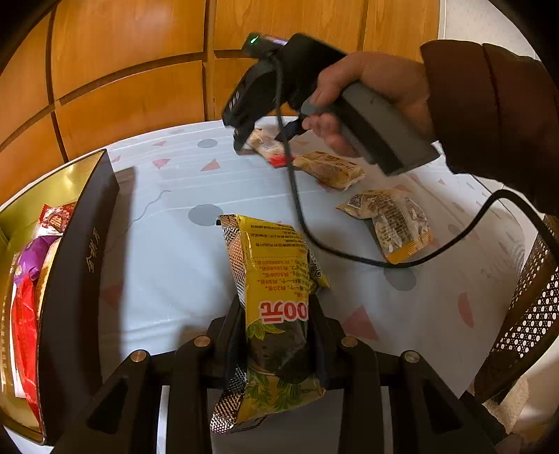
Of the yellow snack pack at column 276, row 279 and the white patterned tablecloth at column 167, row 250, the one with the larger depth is the white patterned tablecloth.
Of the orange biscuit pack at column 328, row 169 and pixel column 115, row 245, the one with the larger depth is the orange biscuit pack at column 328, row 169.
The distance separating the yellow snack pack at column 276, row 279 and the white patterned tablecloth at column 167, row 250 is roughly ten centimetres.
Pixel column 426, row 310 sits thirteen centimetres from the camera.
